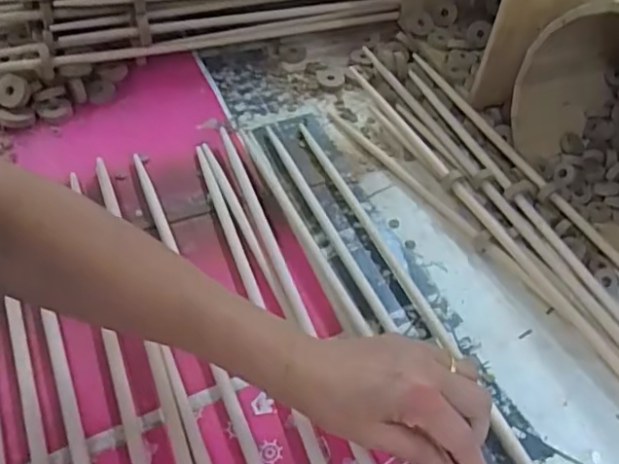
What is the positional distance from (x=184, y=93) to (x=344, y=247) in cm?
28.9

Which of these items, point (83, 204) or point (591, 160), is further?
point (591, 160)

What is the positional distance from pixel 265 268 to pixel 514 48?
0.357 meters

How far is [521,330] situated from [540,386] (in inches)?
2.08

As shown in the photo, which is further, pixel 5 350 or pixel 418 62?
pixel 418 62

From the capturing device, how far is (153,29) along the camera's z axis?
69.4cm

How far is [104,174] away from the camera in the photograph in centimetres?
60.2

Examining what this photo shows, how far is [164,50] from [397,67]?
28.5cm

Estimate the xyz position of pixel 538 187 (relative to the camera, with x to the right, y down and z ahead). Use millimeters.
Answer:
(233, -46, 569)

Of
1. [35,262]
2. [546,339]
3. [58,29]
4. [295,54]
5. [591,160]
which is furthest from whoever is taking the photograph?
[295,54]

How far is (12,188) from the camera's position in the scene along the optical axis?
1.188 ft

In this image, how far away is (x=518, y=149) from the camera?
60.4 centimetres

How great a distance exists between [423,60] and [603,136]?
23.3 centimetres

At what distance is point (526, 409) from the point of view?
0.460 m

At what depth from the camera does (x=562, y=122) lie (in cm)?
61.5

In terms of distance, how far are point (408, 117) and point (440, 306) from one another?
0.854 feet

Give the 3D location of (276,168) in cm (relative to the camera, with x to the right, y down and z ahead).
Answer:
(-3.3, -6.8, 62.6)

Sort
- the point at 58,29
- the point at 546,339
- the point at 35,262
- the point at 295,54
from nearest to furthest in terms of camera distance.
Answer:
1. the point at 35,262
2. the point at 546,339
3. the point at 58,29
4. the point at 295,54

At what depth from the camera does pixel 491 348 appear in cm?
49.3

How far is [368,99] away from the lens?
2.312 feet

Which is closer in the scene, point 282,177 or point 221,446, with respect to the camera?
point 221,446

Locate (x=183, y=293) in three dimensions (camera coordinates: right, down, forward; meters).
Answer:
(-0.079, 0.039, 0.381)

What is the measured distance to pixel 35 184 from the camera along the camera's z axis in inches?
14.77
